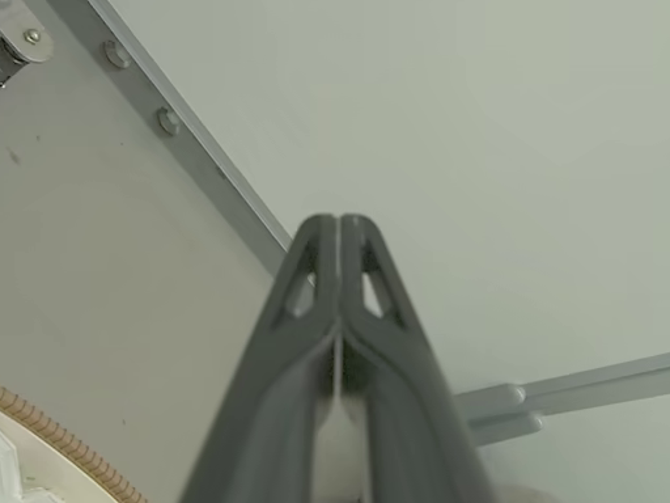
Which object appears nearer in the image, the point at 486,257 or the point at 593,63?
the point at 593,63

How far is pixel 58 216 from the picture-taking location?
0.62m

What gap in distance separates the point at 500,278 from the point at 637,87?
0.938 feet

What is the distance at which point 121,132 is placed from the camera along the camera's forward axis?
2.400 feet

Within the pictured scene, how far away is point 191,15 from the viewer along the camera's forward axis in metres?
0.64

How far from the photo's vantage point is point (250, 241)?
2.890 ft

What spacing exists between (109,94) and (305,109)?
0.23m

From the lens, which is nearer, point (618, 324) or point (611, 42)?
point (611, 42)

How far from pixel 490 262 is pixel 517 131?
0.19 metres

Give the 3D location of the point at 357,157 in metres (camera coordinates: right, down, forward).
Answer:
(0.027, -0.108, 0.727)

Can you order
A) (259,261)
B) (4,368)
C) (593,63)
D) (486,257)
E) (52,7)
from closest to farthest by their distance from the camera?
(4,368), (593,63), (52,7), (486,257), (259,261)

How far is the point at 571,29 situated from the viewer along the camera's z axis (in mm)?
587

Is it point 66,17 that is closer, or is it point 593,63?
point 593,63

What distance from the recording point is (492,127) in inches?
26.46

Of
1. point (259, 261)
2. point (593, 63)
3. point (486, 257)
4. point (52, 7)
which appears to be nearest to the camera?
point (593, 63)

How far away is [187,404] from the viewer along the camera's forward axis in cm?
70.2

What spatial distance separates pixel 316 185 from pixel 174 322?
0.23 metres

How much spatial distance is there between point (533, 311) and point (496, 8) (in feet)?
1.33

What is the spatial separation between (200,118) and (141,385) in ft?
0.99

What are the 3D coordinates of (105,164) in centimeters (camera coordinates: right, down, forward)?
(-25.3, -9.7, 69.6)

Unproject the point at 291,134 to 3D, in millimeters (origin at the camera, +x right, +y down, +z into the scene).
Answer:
(-49, -134, 721)

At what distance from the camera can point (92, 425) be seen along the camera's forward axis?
1.951 ft

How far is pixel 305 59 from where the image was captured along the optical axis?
2.156 feet
